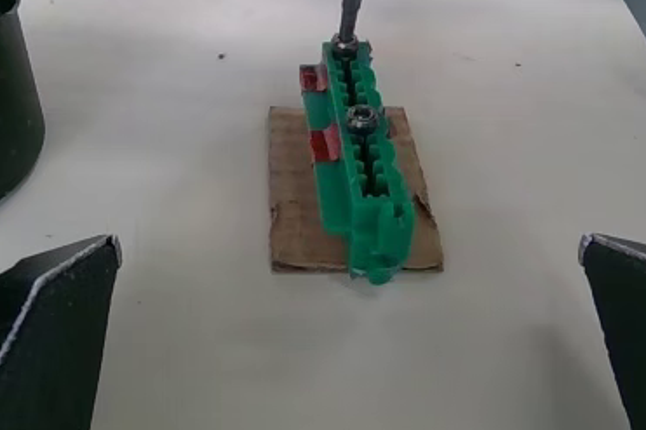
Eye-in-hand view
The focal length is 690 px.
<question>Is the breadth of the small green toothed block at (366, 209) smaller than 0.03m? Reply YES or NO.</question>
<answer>YES</answer>
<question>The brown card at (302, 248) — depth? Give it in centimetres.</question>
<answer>About 11.2cm</answer>
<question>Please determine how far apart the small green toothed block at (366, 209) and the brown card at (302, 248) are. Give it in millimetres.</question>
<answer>About 15mm</answer>
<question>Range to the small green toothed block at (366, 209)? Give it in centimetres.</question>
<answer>About 10.1cm</answer>
